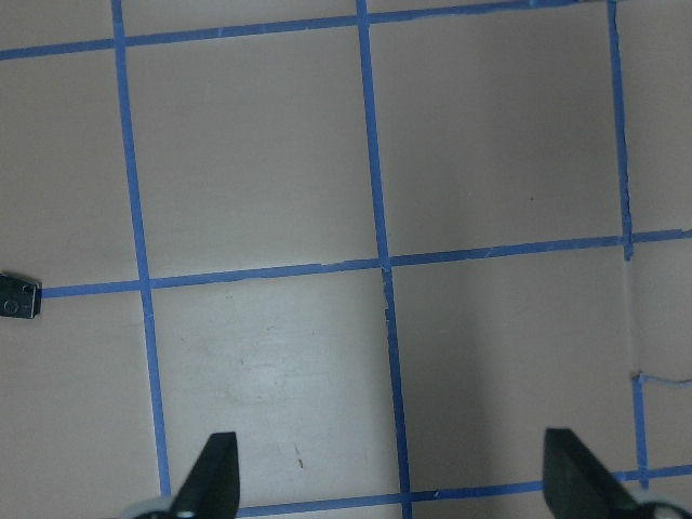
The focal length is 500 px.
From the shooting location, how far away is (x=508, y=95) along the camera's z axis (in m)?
0.495

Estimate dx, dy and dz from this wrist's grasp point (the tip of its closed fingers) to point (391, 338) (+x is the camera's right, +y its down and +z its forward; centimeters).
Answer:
(3.1, 2.0, 34.3)

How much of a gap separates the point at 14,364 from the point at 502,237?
506 millimetres

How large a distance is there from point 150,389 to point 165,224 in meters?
0.167

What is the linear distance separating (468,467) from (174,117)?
18.04 inches

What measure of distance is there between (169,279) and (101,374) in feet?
0.389

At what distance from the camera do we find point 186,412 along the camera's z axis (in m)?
0.506

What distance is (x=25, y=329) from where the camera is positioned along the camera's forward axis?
503 millimetres

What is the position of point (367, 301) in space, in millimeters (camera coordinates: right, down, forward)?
(18, 40, 502)

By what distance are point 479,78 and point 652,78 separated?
0.564 ft

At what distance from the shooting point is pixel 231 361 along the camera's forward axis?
504mm

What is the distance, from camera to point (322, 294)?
0.502 m

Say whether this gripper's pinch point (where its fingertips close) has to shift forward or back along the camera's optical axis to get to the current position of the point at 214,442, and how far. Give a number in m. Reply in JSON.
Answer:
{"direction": "back", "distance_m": 0.023}

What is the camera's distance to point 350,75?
49.4cm

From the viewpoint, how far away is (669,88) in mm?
495

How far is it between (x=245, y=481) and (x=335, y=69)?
422 millimetres

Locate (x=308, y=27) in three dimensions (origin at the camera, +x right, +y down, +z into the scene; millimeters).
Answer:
(-39, -230, 492)

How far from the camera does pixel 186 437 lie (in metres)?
0.506

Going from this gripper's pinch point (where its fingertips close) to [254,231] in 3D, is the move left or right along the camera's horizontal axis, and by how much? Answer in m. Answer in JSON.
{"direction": "left", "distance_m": 0.106}

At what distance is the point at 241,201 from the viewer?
0.499 m

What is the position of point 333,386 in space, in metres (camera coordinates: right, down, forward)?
(-0.015, 0.126, 0.505)

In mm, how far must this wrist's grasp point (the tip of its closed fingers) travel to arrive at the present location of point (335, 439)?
368
